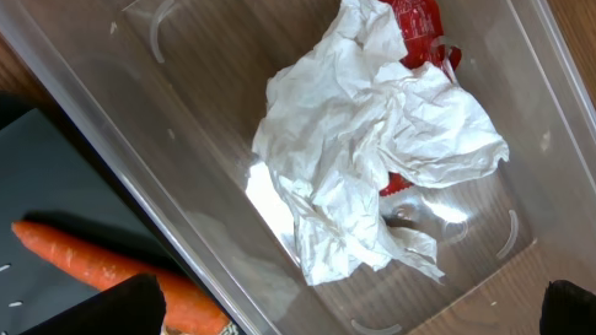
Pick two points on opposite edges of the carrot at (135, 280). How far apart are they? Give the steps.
Real span: about 13.1 cm
Edges: (21, 221), (224, 326)
Span in the image = sqrt((224 - 21)^2 + (326 - 221)^2) = 229 px
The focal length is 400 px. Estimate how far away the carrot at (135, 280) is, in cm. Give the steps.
Distance from the camera = focal length * real span / span in the image = 400 * 13.1 / 229 = 22.9 cm
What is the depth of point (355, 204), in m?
0.227
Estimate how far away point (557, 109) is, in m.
0.198
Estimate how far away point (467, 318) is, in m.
0.310
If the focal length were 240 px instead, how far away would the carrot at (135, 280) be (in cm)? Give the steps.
Distance from the camera = focal length * real span / span in the image = 240 * 13.1 / 229 = 13.7 cm
